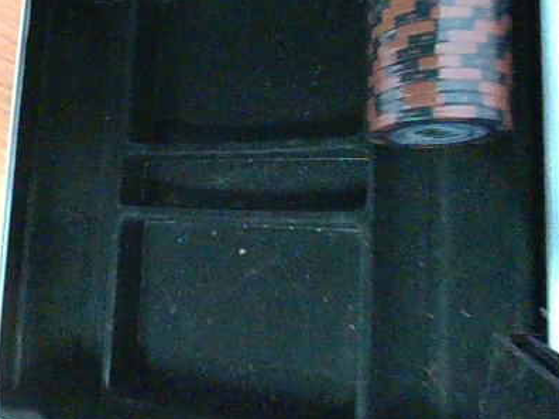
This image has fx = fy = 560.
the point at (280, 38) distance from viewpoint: 202 millimetres
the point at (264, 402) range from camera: 195 millimetres
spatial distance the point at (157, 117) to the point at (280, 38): 60 millimetres
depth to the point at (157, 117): 222 millimetres
